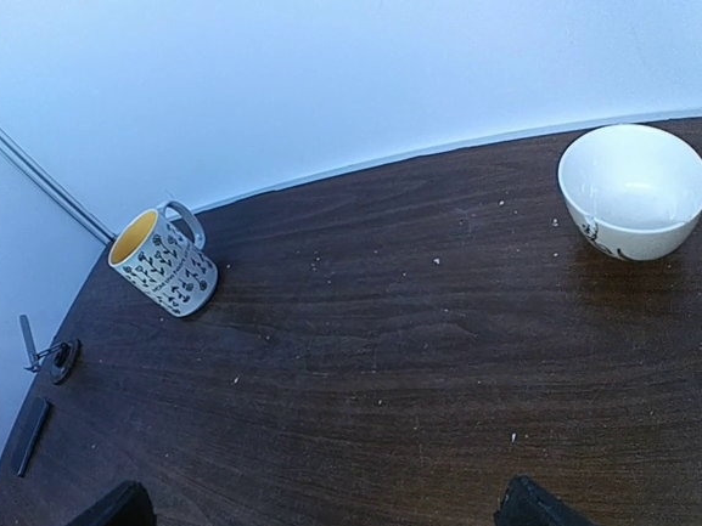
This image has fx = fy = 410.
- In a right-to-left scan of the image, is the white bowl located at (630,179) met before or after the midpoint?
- Before
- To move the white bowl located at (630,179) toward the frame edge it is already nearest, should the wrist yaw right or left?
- Left
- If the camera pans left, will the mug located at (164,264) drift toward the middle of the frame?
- Yes
